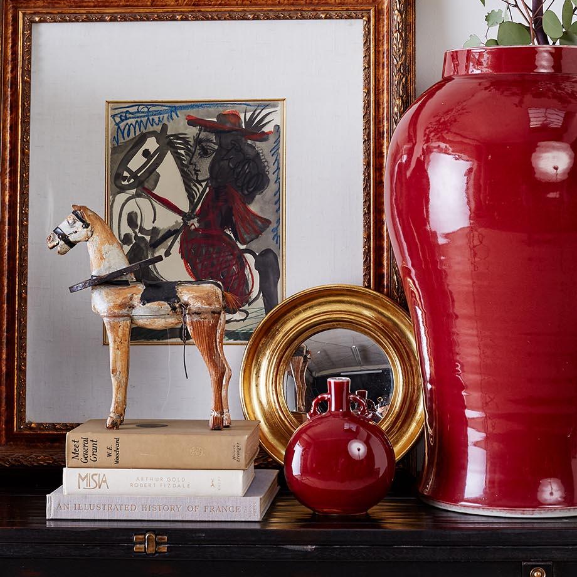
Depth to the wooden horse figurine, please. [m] 1.97 meters
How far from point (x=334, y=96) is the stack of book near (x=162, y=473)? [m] 0.63 meters
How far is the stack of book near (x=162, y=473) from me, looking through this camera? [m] 1.85 meters
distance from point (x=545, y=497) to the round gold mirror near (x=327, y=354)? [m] 0.43 meters
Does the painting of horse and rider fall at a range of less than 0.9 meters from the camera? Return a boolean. False
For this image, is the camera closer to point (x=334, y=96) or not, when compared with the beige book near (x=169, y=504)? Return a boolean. False
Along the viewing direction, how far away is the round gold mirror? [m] 2.09 meters
